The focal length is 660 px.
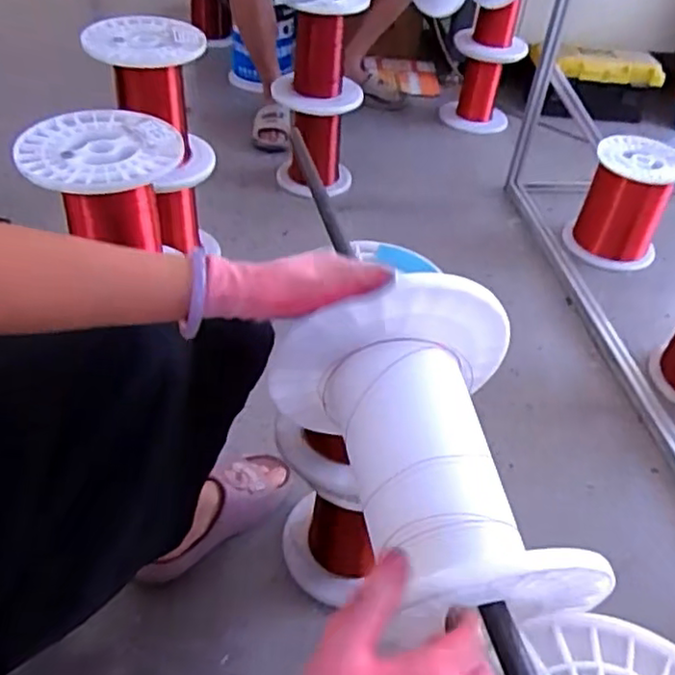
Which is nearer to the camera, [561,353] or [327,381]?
[327,381]

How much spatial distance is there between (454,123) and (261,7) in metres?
0.728

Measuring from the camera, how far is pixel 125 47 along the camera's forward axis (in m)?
1.071

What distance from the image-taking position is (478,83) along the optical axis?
6.293 ft

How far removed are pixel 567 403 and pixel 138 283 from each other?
35.92 inches

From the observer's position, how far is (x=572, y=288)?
1.417 metres

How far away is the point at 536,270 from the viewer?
1.479 meters

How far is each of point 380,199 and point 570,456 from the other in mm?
748

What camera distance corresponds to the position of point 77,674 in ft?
2.657

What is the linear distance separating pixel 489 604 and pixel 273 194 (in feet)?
4.439

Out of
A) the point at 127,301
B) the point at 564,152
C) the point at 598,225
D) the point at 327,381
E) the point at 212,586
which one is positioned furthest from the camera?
the point at 564,152

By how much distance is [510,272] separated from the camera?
1.441 metres

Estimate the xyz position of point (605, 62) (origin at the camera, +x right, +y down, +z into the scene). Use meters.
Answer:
(0.819, -0.843, 1.983)

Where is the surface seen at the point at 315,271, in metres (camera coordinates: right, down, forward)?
(-0.016, -0.050, 0.493)

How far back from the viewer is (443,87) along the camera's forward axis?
2.179 meters

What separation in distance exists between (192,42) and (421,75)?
127.9 cm

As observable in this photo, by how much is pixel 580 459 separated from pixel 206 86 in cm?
158.5

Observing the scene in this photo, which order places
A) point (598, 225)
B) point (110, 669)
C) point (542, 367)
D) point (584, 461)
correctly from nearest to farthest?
point (110, 669) < point (584, 461) < point (542, 367) < point (598, 225)

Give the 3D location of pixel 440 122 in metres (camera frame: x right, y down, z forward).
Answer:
(0.318, -0.663, 2.015)

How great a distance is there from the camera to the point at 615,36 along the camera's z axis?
2203 millimetres

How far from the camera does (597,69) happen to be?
197.7 centimetres

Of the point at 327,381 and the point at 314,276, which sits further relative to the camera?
the point at 327,381

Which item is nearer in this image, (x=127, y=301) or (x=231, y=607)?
(x=127, y=301)
